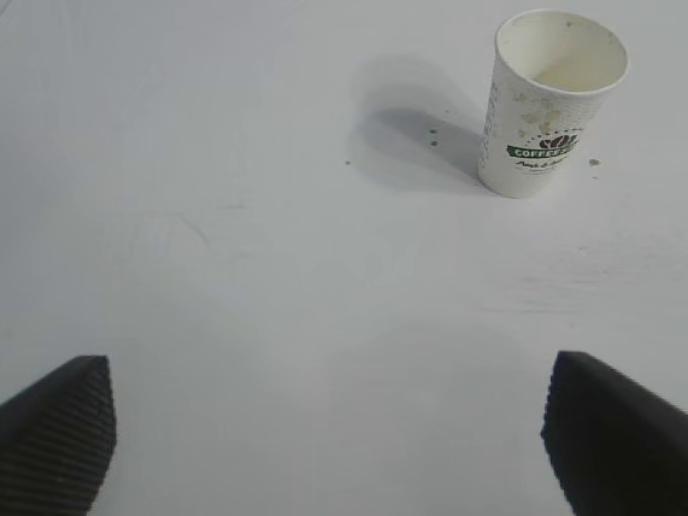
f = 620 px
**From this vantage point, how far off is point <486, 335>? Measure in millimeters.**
409

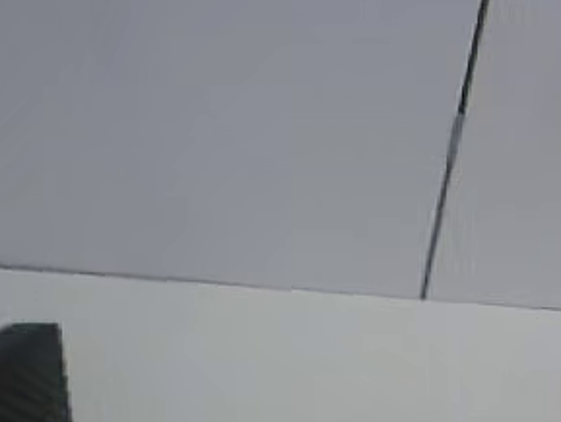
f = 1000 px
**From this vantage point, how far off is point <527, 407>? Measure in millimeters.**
651

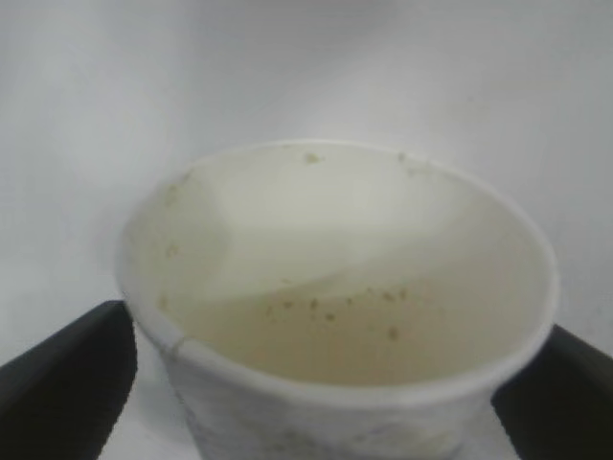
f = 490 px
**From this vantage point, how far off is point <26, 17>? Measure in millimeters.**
185

